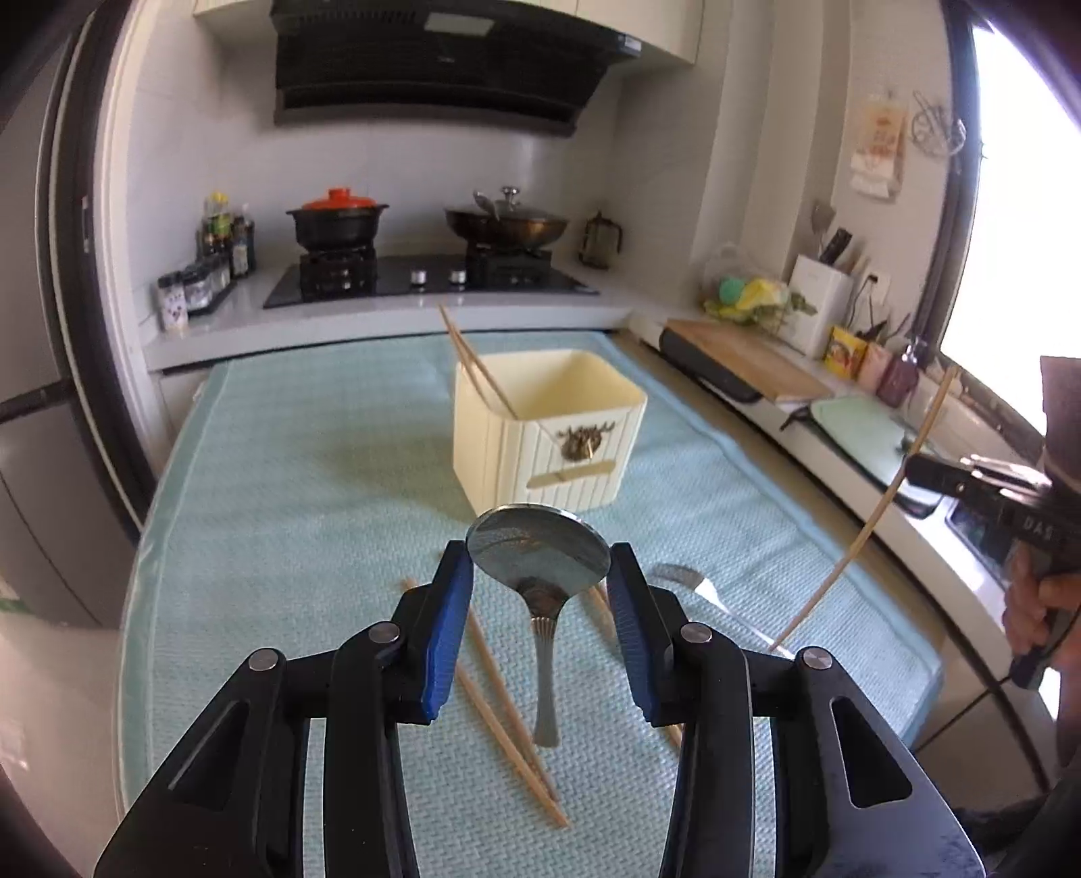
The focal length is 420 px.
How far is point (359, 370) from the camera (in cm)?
61.0
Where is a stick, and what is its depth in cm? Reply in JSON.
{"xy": [474, 696], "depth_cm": 25.4}
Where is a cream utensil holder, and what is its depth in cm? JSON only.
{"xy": [565, 455], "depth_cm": 36.2}
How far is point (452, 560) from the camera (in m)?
0.12
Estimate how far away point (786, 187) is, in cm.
79.9
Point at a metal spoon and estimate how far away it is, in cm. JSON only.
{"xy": [538, 550], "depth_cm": 12.6}
